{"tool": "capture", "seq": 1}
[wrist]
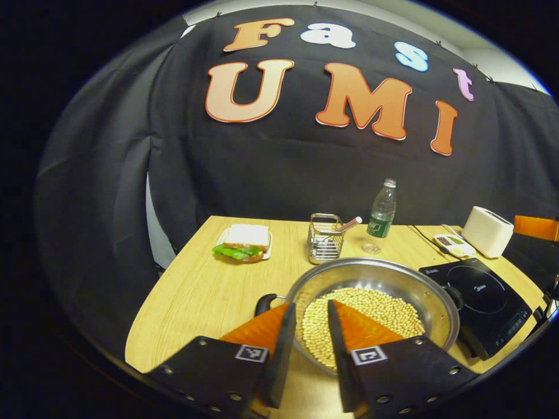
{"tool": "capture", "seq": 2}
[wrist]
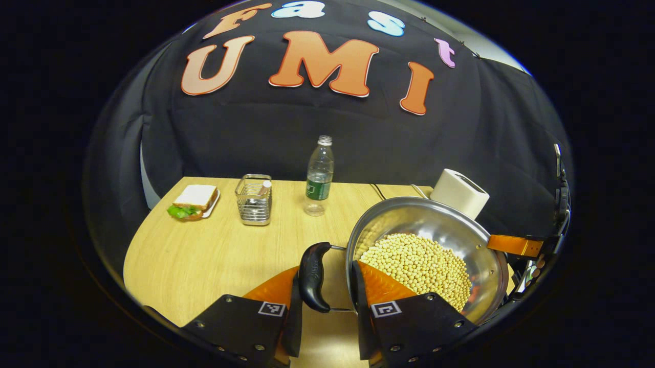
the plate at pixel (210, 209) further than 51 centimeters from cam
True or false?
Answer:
false
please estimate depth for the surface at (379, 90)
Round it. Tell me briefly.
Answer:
Depth: 52 centimeters.
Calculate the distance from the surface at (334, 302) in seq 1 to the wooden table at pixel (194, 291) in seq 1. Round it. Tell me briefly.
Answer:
About 28 centimeters.
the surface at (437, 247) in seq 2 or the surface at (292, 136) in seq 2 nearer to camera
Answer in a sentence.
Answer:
It's the surface at (437, 247) in seq 2.
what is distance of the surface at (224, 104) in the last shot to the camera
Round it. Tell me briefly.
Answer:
Depth: 46 centimeters.
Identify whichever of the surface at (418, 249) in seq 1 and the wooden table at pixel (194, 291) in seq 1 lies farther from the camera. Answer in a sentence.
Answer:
I think the surface at (418, 249) in seq 1.
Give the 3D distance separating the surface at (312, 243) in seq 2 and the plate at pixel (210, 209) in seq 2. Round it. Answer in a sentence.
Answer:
They're about 29 centimeters apart.
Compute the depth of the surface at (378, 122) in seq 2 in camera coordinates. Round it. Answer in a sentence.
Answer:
It's about 61 centimeters away.
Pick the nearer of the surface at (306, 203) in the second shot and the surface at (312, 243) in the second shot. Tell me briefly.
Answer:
Looks like the surface at (312, 243) in the second shot.
